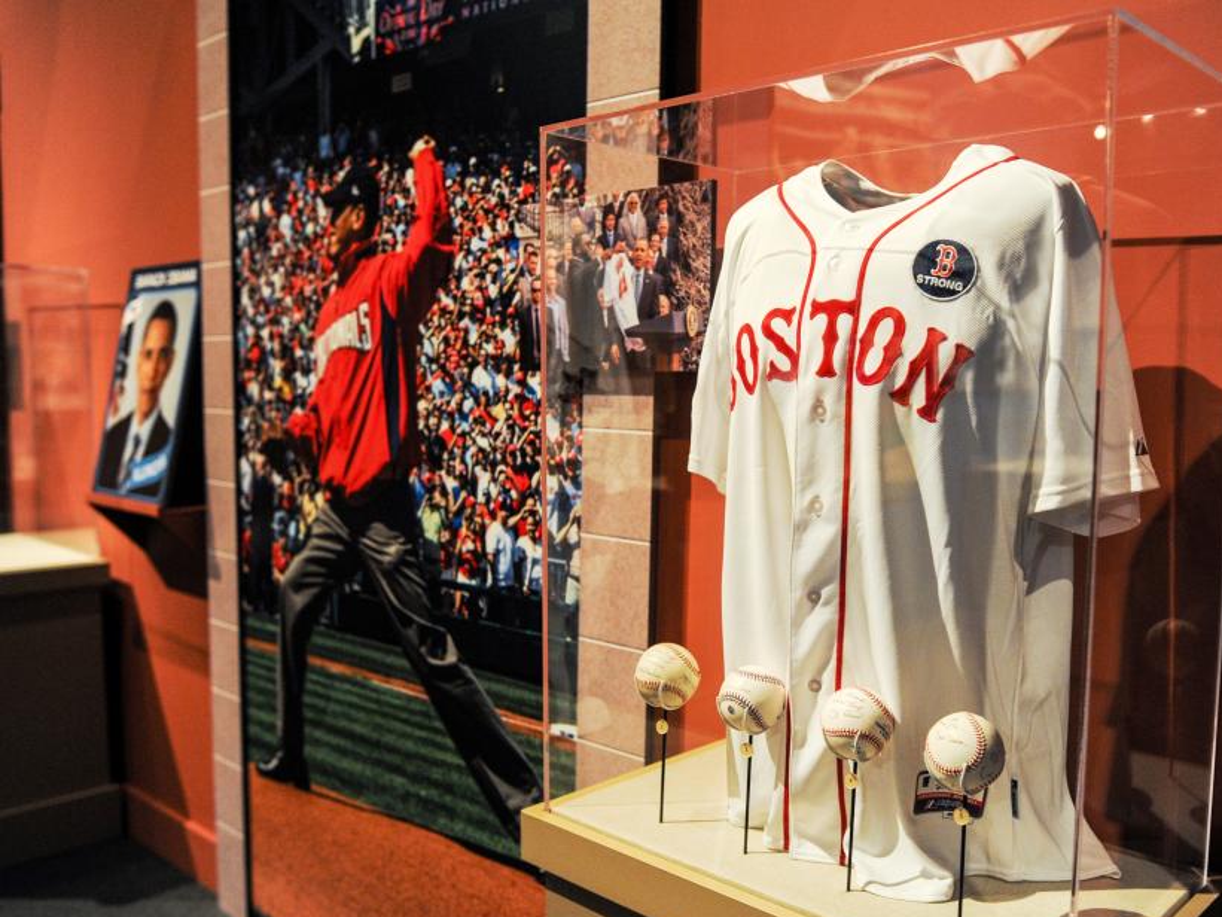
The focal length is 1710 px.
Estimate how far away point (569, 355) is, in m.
2.222
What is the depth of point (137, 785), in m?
3.994
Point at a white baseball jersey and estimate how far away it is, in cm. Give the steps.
Location: (916, 491)
Edges: (910, 200), (916, 896)
Size in pixels = sqrt((916 - 910)**2 + (896 - 200)**2) = 696 px
Real size ~ 74.2 cm
Depth = focal length * real size / size in pixels = 1710 * 74.2 / 696 = 182.3 cm
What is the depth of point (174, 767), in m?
3.833
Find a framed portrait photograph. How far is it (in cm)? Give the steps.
Location: (149, 387)
Edges: (128, 506), (170, 265)
Size in pixels = sqrt((170 - 128)**2 + (506 - 265)**2) = 245 px
Real size ~ 51.9 cm
Depth = focal length * real size / size in pixels = 1710 * 51.9 / 245 = 362.2 cm
